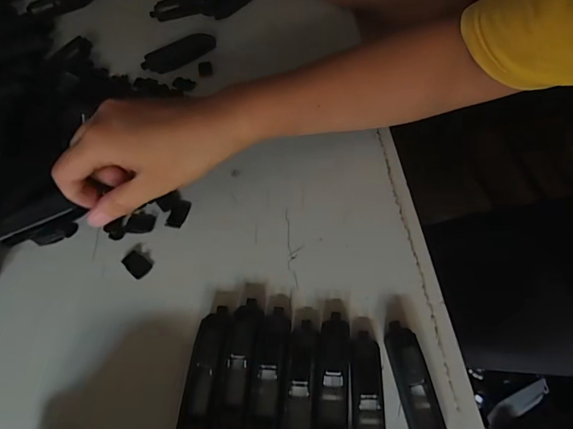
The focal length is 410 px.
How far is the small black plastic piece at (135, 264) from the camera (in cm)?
28.6
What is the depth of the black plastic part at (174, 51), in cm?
41.6
